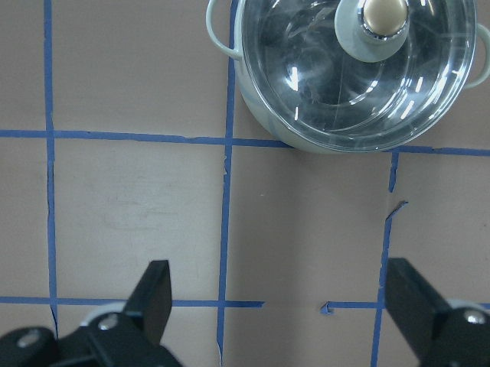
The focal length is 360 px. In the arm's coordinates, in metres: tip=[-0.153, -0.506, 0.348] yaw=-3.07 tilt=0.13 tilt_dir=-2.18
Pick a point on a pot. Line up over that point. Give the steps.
Pot: at (344, 76)
Going straight down, the gripper lands at: (244, 185)
Gap right in the image ≈ 0.122 m
Gap up in the image ≈ 0.139 m
Image right, in the arm's axes = (cos(yaw), sin(yaw)) = (cos(-3.07), sin(-3.07)) = (-0.997, -0.072)
Image up, in the arm's axes = (-sin(yaw), cos(yaw)) = (0.072, -0.997)
Move = gap right × image right + gap up × image up = 0.122 × (-0.997, -0.072) + 0.139 × (0.072, -0.997) = (-0.112, -0.147) m
New position = tip + move = (-0.153, -0.506) + (-0.112, -0.147) = (-0.265, -0.653) m
Length of the move = √((-0.112)² + (-0.147)²) = 0.185 m
Lined up before moving (within 0.02 m)? 0.185 ≥ 0.02, so no
